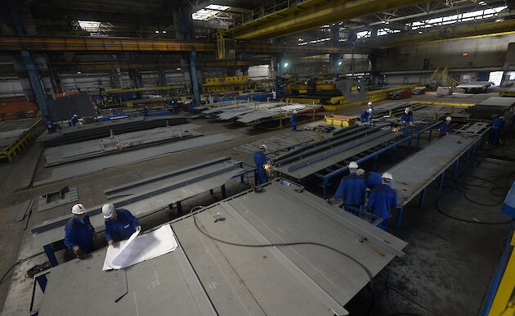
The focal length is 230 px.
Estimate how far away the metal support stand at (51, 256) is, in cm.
388.1
